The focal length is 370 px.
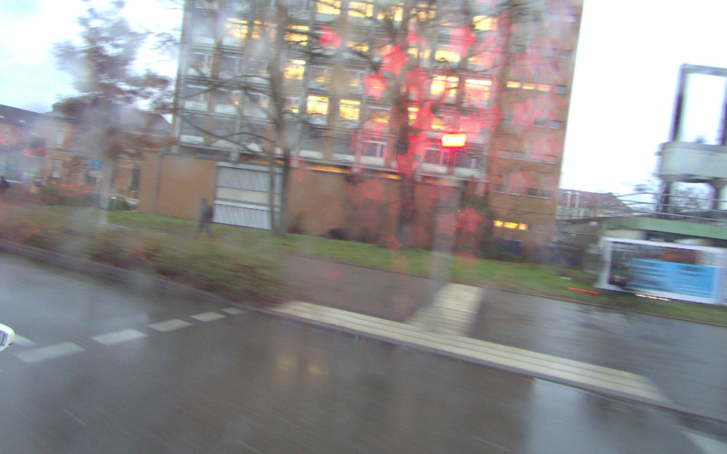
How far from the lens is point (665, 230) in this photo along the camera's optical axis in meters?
13.0

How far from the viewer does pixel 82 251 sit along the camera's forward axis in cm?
866

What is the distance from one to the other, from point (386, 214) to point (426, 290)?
17.8 meters

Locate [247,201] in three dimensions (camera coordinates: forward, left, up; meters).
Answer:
(29.13, 9.13, 2.69)

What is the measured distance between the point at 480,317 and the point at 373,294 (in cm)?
242

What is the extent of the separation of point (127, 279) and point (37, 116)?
66118 millimetres

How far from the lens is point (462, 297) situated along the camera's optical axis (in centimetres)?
932

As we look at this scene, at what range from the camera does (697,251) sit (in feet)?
39.3

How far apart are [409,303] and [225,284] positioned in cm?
379

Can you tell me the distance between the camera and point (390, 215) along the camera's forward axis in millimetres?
27693

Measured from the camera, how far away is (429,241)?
2564 cm

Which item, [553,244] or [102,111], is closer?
[102,111]

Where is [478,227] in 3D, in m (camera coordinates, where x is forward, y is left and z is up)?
(26.66, -8.05, 0.69)

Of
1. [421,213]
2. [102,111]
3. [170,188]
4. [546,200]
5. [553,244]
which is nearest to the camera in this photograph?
[102,111]

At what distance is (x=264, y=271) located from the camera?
7.13 m

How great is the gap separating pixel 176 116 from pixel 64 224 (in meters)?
4.27

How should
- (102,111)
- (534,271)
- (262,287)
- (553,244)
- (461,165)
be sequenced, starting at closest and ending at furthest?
1. (461,165)
2. (262,287)
3. (102,111)
4. (534,271)
5. (553,244)

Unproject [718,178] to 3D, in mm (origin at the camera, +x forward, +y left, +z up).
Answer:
(18334, -17310, 2774)

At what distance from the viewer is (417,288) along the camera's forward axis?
988 centimetres

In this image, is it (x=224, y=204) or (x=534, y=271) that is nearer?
(x=534, y=271)

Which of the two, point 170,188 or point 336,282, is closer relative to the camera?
point 336,282

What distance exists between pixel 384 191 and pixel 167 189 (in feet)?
56.4

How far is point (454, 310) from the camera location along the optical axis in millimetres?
7908
